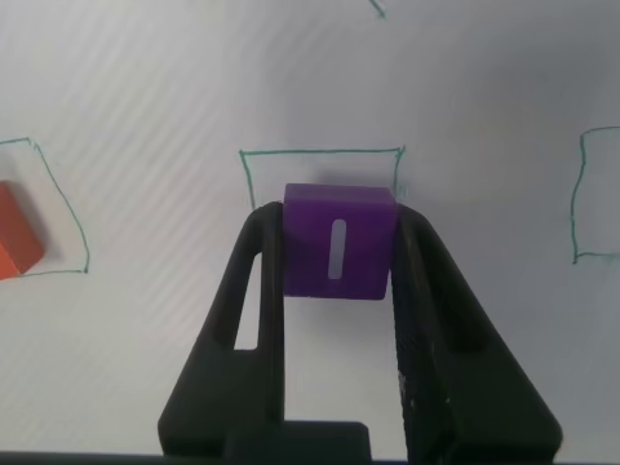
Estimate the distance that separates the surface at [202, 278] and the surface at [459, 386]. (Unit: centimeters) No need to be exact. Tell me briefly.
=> Somewhere around 11 centimeters.
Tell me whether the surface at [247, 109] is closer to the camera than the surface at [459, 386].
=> no
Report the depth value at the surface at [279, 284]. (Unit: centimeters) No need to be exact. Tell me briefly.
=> The camera is 9 centimeters from the surface at [279, 284].
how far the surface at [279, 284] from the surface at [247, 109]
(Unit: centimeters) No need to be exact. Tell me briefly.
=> My estimate is 6 centimeters.
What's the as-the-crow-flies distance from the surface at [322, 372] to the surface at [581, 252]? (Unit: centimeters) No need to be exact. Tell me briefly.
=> About 11 centimeters apart.
